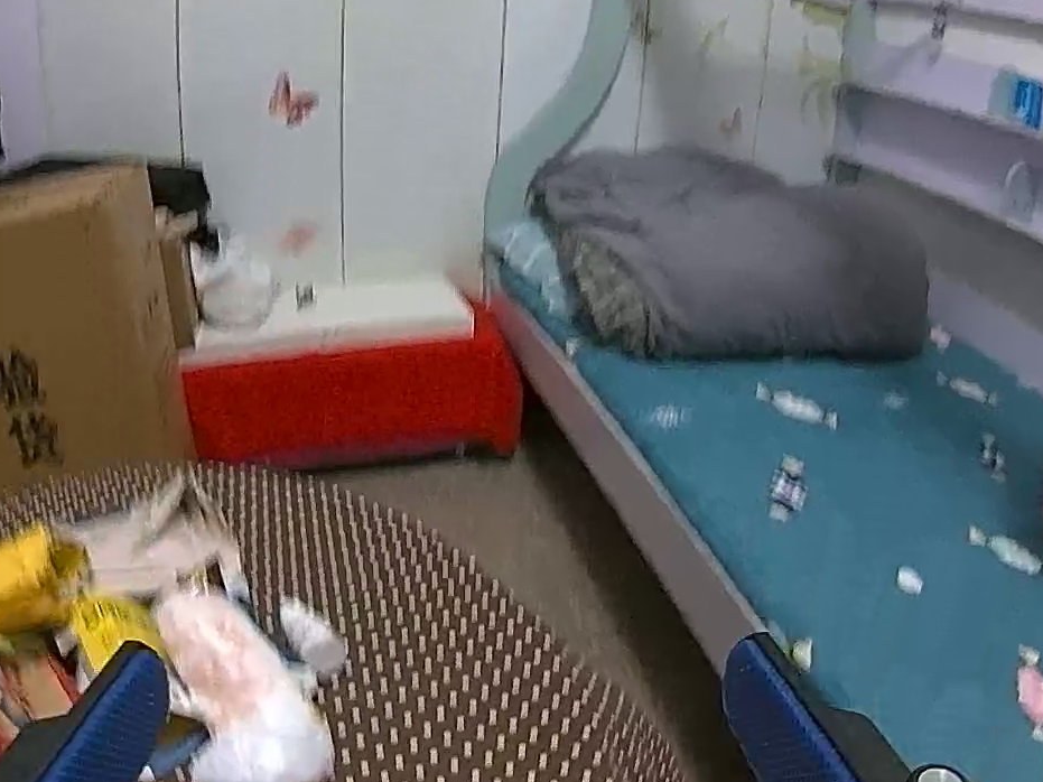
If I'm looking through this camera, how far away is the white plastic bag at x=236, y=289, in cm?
I'd estimate 151.0 cm.
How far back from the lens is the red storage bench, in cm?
About 154.0 cm.
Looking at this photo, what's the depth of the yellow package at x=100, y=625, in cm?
It's about 32.3 cm away.
